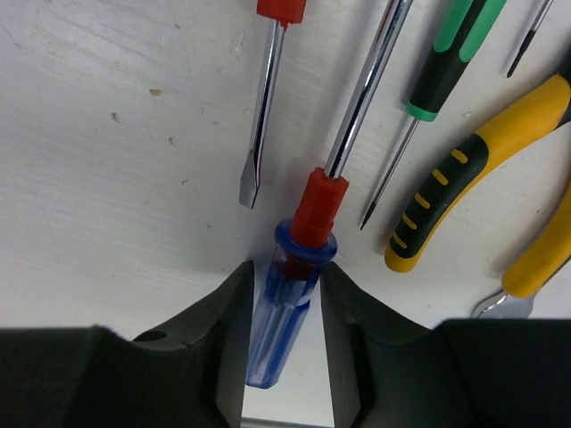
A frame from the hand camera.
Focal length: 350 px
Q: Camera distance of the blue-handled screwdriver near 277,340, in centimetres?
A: 15
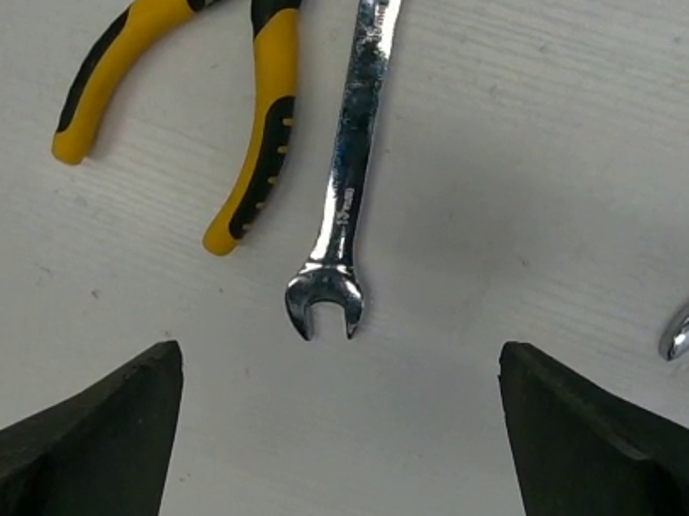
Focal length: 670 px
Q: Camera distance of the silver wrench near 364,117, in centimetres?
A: 22
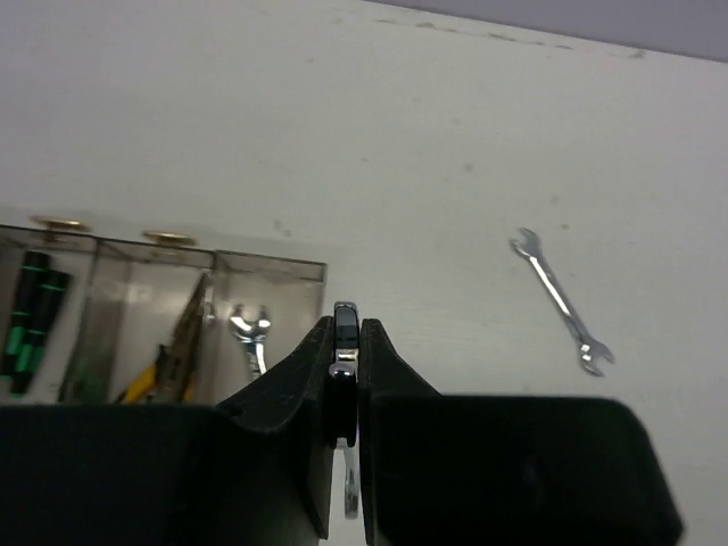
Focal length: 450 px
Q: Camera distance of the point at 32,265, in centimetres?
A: 33
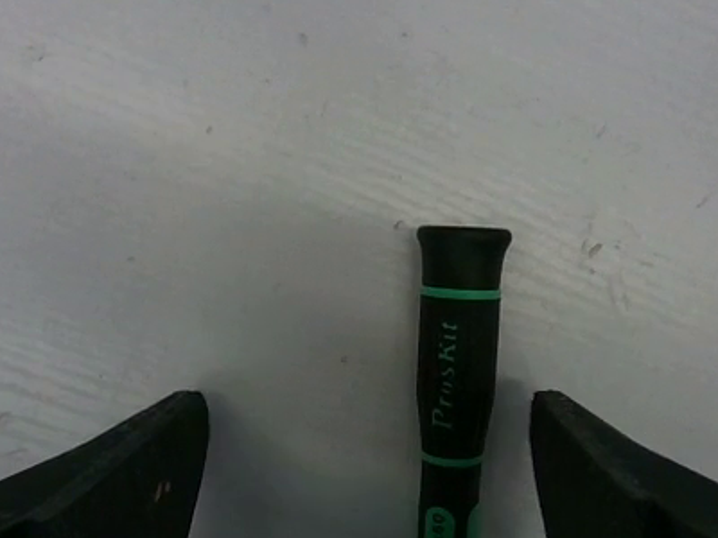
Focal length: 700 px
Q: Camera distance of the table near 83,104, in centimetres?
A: 15
